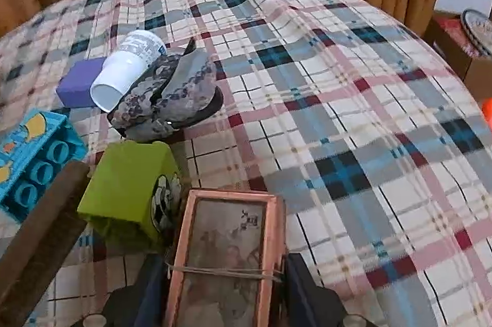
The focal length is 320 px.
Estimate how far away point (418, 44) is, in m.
0.191
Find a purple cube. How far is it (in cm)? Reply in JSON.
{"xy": [73, 89], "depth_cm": 19.7}
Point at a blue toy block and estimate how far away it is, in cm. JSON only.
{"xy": [21, 167], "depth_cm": 14.2}
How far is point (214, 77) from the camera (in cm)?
17.3
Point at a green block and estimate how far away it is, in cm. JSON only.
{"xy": [130, 202], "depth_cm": 12.0}
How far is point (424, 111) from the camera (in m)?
0.153
